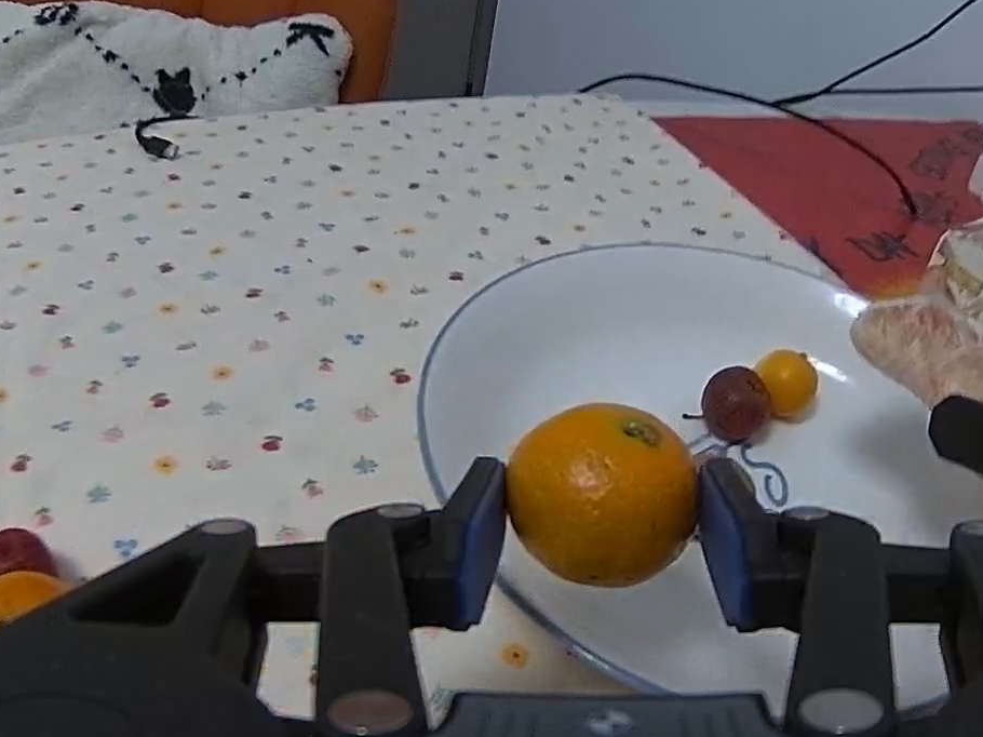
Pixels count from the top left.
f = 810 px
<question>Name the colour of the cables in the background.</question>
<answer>Black</answer>
<question>Could you tell me how far apart the small yellow fruit near <790, 383> and the small dark red fruit near <732, 403> really are? (in cm) Answer in a sentence.</question>
<answer>It comes to 2.7 cm.</answer>
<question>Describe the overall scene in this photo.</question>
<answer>A black gripper holds an orange citrus fruit over a plate with a few small round fruits on it. The plate sits on a table covered with a patterned cloth, with more fruit at the left edge. Behind the table are a fluffy white fabric item with black designs and some black cables.</answer>
<question>Is the small dark red fruit near <732, 403> small enough across to fit a 4 cm opening?</question>
<answer>Yes.</answer>
